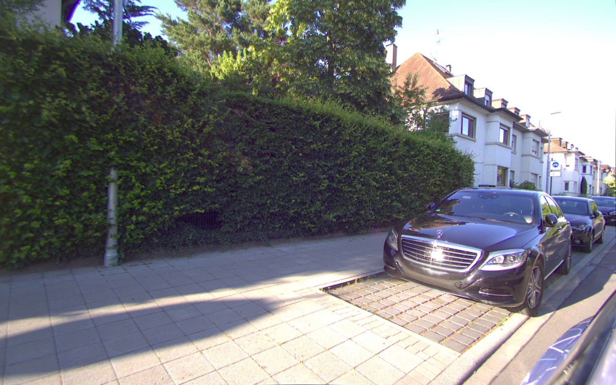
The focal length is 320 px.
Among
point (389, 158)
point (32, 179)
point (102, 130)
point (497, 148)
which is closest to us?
point (32, 179)

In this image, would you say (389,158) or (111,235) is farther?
(389,158)

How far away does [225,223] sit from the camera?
238 inches

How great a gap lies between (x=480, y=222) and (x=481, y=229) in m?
0.34

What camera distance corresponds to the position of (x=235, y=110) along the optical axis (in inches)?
235

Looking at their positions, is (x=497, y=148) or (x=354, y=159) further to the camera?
(x=497, y=148)

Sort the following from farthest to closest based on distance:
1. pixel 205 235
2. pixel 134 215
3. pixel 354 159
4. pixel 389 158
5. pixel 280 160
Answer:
pixel 389 158 → pixel 354 159 → pixel 280 160 → pixel 205 235 → pixel 134 215

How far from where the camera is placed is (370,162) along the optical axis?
8392mm

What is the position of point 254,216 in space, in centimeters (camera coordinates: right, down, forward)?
(-101, 54, 649)

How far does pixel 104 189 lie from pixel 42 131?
1.06 m

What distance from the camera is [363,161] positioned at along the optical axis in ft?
26.8

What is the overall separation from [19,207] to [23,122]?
103 cm

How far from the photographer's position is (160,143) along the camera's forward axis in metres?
5.00

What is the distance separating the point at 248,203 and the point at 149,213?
1.82 meters

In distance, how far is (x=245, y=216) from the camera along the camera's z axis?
6.32 meters

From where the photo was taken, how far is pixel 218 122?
5.74 metres

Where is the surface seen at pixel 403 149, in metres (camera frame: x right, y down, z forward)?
(2.87, -1.09, 9.15)

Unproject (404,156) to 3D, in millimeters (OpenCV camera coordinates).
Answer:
(3042, -931, 9644)

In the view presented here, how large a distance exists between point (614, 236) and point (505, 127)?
1579cm

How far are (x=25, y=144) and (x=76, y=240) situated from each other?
134cm

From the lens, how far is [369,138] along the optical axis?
8.30 meters

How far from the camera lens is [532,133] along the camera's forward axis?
2865 cm

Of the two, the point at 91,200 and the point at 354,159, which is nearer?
the point at 91,200
